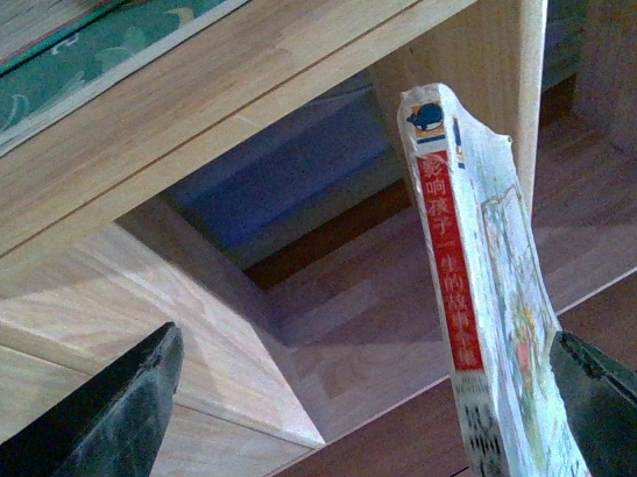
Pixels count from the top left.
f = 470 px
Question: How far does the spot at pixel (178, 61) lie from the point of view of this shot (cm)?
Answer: About 22 cm

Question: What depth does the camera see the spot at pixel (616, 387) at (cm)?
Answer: About 8 cm

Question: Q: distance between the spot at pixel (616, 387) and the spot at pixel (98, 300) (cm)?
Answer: About 35 cm

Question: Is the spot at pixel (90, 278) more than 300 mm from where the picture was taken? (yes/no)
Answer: Yes

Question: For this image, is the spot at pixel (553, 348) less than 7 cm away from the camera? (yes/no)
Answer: No

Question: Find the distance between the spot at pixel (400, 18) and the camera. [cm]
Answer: About 21 cm

